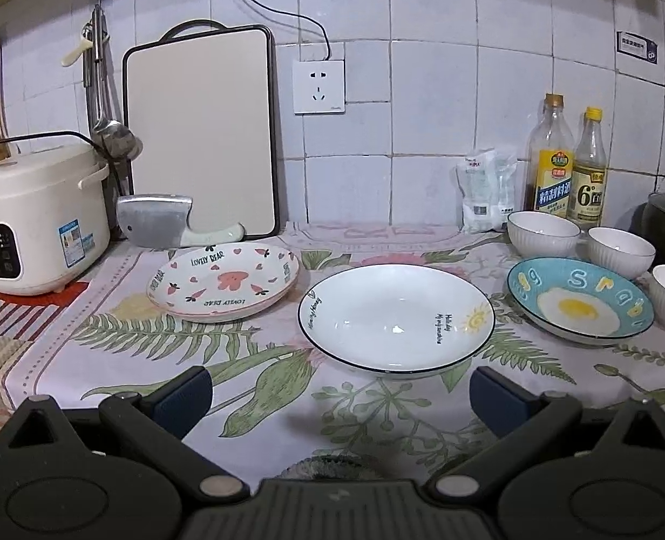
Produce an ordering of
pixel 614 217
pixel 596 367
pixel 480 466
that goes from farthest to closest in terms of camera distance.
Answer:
pixel 614 217 → pixel 596 367 → pixel 480 466

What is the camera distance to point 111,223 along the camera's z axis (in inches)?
27.27

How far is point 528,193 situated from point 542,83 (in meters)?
0.212

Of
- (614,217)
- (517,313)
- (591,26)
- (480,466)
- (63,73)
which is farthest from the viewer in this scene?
(614,217)

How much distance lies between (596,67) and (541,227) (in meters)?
0.357

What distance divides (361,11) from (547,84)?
35.7 cm

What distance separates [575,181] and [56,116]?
40.43 inches

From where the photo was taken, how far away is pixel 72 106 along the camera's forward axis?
0.630 meters

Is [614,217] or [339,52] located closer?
[339,52]

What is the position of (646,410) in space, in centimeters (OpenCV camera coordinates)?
(7.6, 3.4, 7.0)

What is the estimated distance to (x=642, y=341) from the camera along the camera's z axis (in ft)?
1.203

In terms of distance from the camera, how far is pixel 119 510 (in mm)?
48

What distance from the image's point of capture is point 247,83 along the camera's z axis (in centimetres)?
60.1

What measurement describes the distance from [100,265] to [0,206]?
0.218 meters

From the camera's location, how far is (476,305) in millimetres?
419

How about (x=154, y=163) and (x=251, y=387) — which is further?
(x=154, y=163)

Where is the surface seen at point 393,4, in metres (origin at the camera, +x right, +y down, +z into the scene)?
(0.101, -0.444, 0.560)

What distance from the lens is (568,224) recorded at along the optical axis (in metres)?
0.569

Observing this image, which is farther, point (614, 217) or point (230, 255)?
point (614, 217)

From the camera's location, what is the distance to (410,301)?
0.462 m

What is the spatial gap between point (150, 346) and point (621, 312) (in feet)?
1.873

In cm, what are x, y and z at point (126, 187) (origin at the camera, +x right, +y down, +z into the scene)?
(-38.0, -15.4, 66.4)

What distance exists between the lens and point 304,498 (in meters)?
0.057
